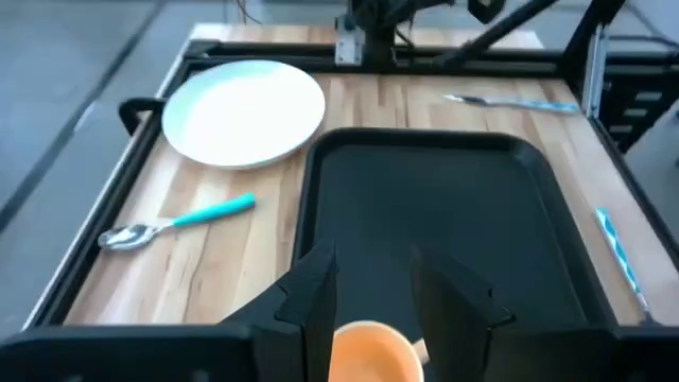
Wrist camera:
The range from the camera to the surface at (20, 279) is 135.3 cm.
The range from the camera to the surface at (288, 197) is 48.0 cm.
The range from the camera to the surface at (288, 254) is 42.5 cm.
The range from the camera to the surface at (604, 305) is 38.2 cm.
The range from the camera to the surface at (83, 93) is 213.7 cm.
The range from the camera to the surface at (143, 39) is 253.1 cm.
